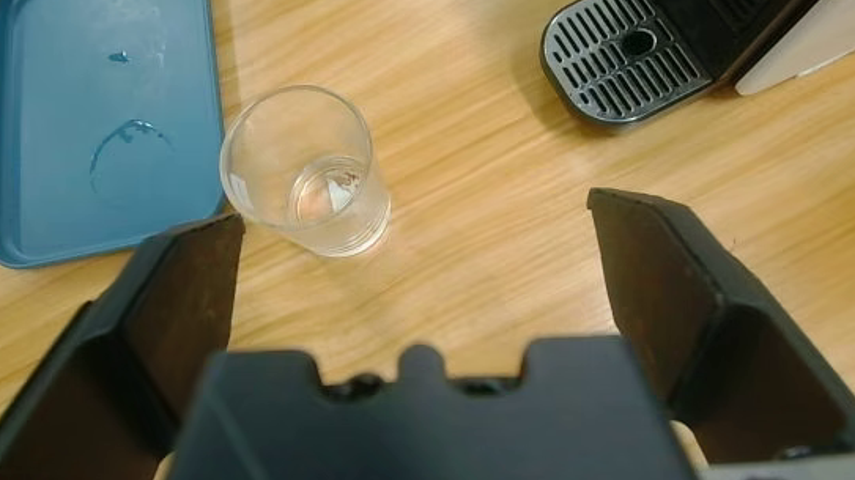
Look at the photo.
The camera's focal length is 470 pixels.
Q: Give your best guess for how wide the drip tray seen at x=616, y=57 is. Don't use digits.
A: seven centimetres
